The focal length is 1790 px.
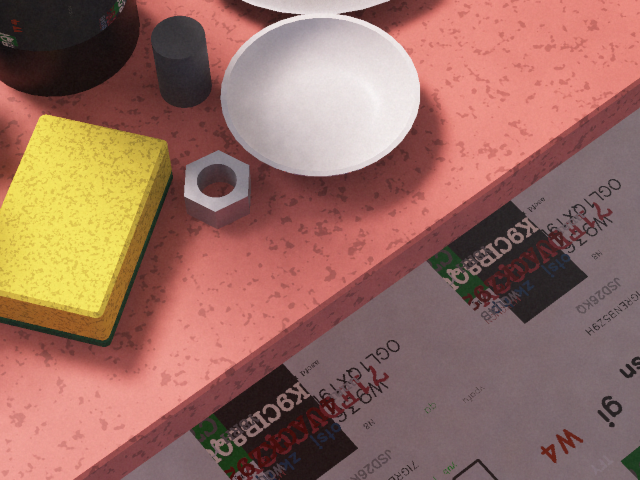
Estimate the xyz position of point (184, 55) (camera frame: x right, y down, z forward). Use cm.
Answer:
(-6.9, -9.4, 90.9)

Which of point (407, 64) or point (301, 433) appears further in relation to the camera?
point (301, 433)

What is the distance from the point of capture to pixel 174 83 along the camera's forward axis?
36.48 inches

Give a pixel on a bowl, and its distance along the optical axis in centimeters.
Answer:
[320, 94], 94.2 centimeters

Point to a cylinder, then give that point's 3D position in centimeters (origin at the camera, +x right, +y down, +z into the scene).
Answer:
[181,61], at (-7.0, -9.1, 91.0)

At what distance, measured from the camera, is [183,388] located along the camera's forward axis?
860mm

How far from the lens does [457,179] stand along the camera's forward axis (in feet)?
3.009

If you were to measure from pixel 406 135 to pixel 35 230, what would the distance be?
0.656 ft

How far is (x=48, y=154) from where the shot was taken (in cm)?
89.2

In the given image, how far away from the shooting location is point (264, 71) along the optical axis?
0.943 metres

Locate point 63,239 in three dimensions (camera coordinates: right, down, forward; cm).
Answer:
(-12.4, 0.0, 86.6)

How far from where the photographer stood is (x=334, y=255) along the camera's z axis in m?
0.896

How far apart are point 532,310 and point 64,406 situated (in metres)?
0.844

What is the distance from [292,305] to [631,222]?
33.90 inches

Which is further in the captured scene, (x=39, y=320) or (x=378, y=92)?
(x=378, y=92)

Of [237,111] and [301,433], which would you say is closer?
[237,111]

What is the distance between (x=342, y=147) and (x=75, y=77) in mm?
146

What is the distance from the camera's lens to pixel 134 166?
887 millimetres

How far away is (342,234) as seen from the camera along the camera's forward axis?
2.959 feet
